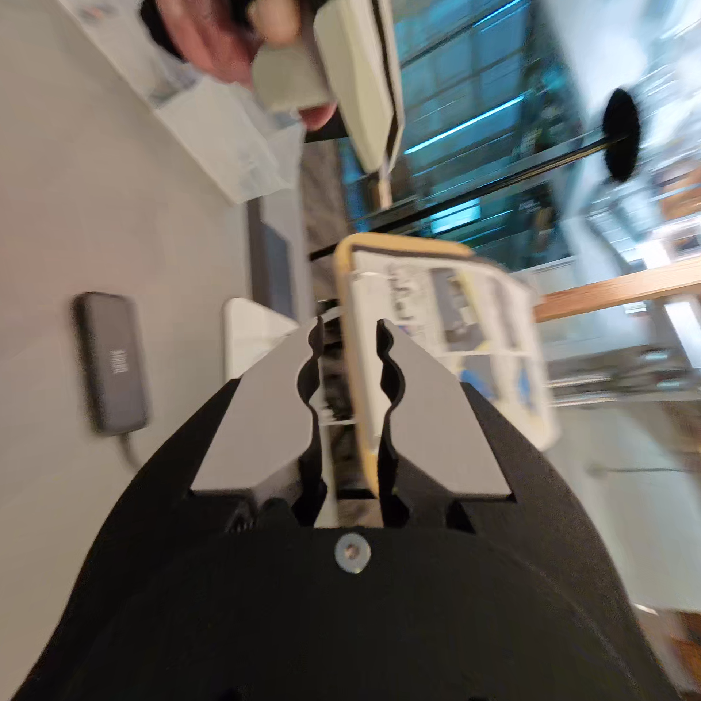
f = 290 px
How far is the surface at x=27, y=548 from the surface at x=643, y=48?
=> 412.4 cm
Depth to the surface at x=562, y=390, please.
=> 376.5 cm
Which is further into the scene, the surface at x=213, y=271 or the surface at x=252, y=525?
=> the surface at x=213, y=271
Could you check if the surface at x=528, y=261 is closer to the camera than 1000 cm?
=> yes
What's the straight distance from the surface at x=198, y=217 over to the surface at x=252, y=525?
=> 42.2 cm
